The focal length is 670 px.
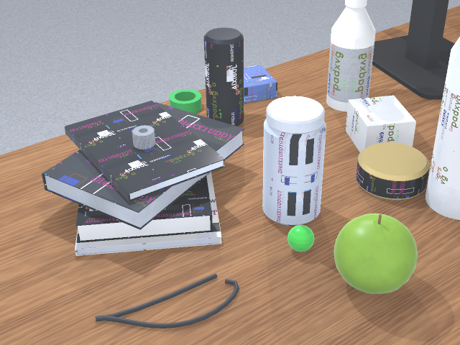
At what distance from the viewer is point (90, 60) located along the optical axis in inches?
111.21

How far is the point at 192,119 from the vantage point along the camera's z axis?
0.86m

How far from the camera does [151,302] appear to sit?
65.4 cm

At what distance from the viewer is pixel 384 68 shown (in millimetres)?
1095

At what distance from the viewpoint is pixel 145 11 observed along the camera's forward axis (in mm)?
3313

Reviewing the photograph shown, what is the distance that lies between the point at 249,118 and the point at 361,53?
0.600 feet

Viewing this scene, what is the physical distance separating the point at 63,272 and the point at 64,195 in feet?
0.32

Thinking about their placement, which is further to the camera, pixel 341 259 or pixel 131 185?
pixel 131 185

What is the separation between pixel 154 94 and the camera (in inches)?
100.05

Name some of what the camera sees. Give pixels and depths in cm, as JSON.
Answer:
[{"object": "bottle", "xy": [350, 56], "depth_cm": 94.1}]

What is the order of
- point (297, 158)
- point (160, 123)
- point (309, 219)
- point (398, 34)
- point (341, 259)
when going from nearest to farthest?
point (341, 259) → point (297, 158) → point (309, 219) → point (160, 123) → point (398, 34)

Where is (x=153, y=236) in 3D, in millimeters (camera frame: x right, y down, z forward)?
(-84, 70, 732)

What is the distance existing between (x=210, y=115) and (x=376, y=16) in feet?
8.13

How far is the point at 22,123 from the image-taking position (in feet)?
7.76

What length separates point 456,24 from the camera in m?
1.28

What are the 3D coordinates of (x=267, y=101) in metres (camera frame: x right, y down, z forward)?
(0.056, -0.108, 1.019)

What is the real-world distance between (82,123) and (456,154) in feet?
1.45

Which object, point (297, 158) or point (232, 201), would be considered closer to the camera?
point (297, 158)
